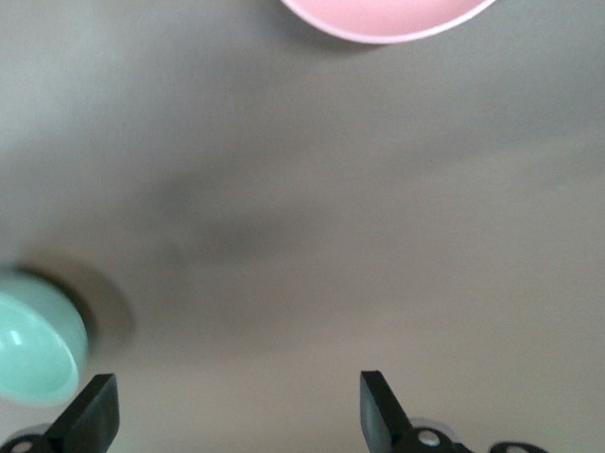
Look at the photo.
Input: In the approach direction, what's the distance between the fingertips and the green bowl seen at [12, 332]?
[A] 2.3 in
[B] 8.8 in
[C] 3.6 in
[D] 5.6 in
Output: [B] 8.8 in
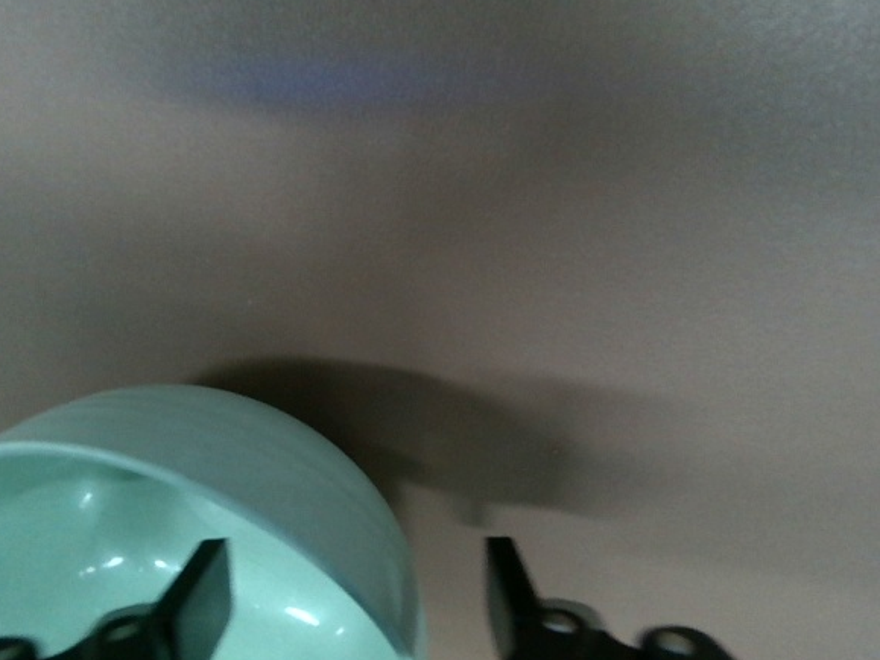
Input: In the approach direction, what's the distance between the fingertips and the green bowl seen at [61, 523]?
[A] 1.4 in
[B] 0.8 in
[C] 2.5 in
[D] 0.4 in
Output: [B] 0.8 in
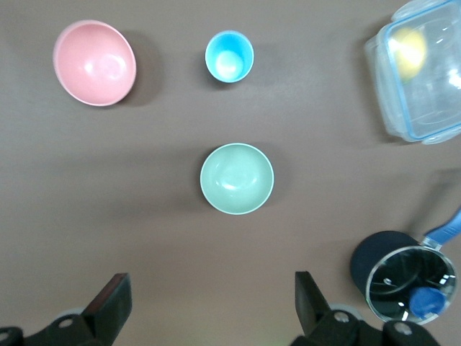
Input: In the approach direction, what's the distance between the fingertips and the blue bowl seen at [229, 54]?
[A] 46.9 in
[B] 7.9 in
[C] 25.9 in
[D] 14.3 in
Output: [D] 14.3 in
